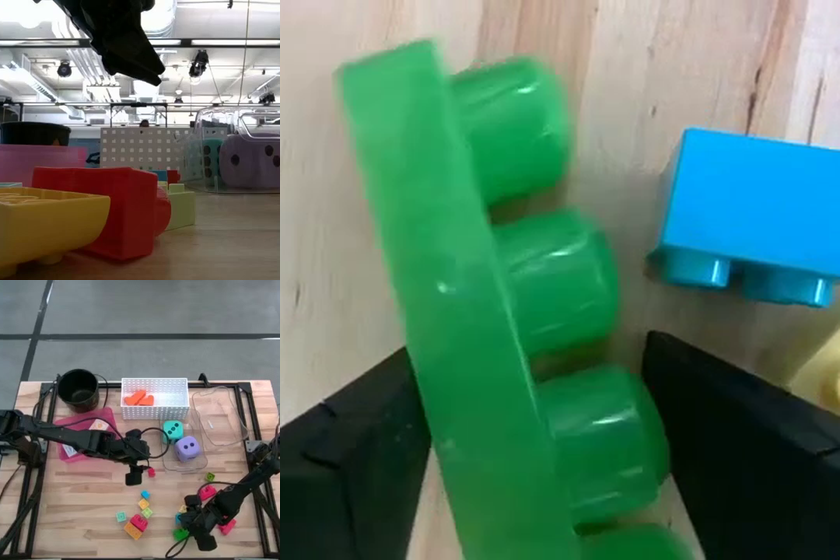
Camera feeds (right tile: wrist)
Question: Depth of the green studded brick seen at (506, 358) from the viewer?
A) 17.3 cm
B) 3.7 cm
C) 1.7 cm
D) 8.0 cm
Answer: D

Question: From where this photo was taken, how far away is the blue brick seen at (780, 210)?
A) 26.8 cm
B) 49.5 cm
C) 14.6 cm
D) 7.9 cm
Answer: D

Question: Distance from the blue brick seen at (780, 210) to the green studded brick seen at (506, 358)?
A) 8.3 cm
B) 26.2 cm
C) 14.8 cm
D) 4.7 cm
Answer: D

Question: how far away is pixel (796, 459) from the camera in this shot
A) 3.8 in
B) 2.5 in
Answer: B

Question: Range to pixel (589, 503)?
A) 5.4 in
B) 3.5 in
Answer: B

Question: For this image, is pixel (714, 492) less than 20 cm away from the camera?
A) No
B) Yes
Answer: B

